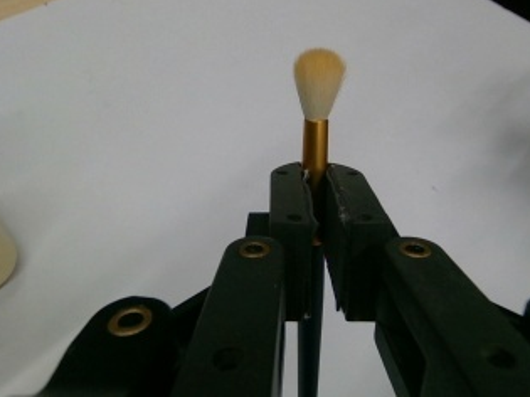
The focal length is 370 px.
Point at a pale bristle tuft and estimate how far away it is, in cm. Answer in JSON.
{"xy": [318, 68], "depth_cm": 8.2}
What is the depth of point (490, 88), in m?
0.36
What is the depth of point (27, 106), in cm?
28.3
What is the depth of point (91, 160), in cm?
26.8
